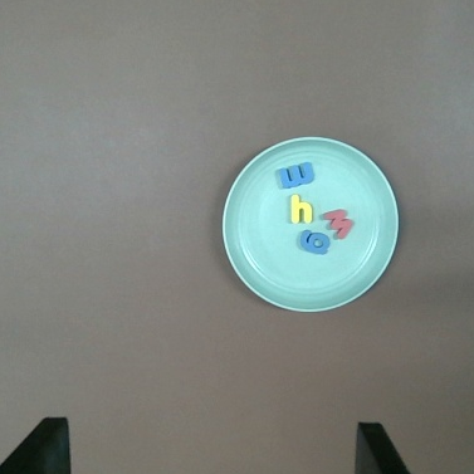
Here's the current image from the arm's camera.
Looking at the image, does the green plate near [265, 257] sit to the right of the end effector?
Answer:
yep
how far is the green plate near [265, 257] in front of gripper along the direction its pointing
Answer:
42.4 centimetres
